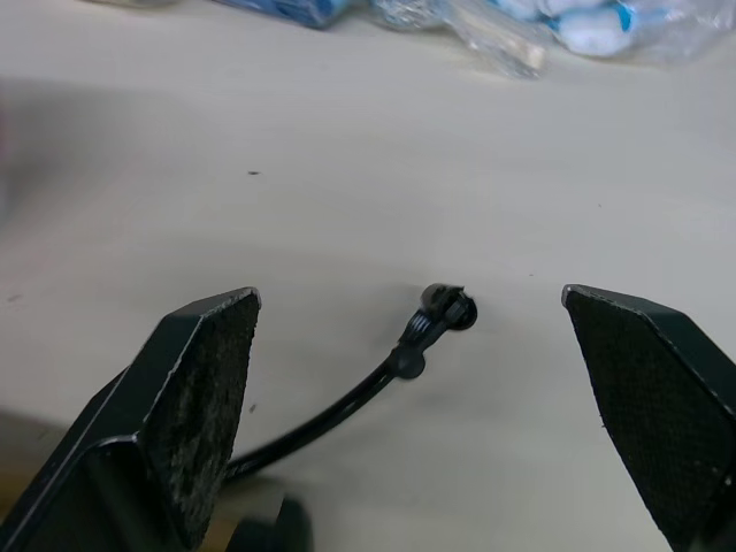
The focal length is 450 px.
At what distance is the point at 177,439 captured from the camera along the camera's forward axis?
2.50 inches

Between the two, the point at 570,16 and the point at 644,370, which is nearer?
the point at 644,370

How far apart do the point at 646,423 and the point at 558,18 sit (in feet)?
1.489

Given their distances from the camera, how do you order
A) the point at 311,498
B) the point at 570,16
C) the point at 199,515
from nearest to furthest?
1. the point at 199,515
2. the point at 311,498
3. the point at 570,16

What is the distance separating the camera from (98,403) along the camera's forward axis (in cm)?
6.0

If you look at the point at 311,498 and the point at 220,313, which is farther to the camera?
the point at 311,498

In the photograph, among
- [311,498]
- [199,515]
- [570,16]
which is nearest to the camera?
[199,515]

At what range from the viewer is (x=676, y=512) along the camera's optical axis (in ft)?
0.220

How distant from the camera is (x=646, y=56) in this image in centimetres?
41.6

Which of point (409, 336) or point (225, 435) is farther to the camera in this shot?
point (409, 336)

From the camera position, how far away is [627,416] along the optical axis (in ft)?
0.261

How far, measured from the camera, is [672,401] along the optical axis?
0.068 meters

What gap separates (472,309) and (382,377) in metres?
0.046

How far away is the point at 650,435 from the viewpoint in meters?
0.073

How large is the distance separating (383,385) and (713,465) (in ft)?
0.399

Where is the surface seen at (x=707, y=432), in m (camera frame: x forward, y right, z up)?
(0.061, 0.048, -0.022)

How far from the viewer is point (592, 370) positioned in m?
0.092

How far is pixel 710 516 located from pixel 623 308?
3.3 cm

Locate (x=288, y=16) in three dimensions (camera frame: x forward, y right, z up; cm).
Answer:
(46.1, -7.4, 26.8)

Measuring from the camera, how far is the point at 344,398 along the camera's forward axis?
0.562 feet

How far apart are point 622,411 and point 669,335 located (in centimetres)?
1.9

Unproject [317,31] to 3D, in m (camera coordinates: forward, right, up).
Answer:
(0.472, -0.044, 0.258)
